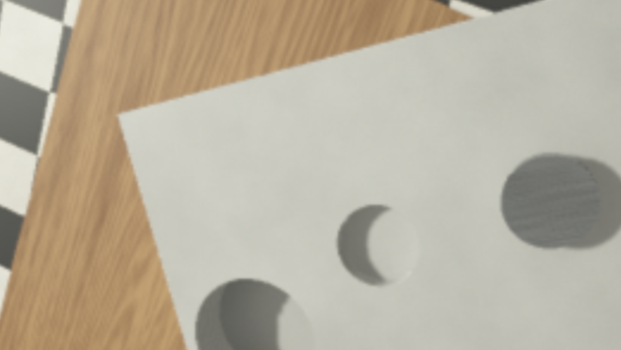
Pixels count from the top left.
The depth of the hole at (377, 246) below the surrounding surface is 8 mm.
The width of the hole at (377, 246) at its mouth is 31 mm.
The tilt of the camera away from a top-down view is 21°.
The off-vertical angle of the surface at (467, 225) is 90°.
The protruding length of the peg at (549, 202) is 7 mm.
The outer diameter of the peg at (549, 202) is 31 mm.
